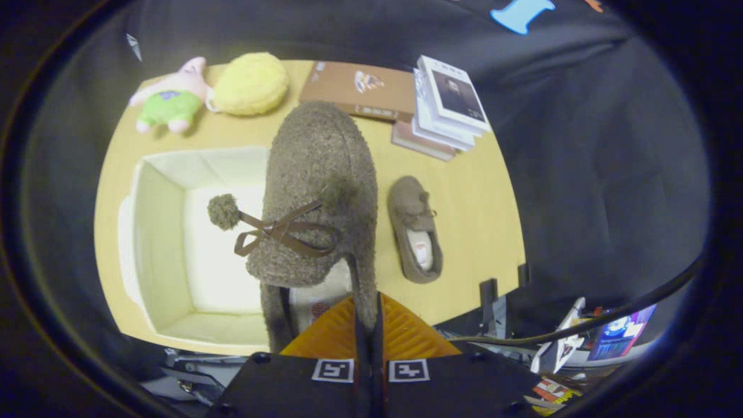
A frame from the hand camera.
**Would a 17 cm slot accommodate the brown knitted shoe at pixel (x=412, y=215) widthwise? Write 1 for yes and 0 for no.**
1

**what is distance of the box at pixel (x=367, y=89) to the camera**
Estimated at 46.8 cm.

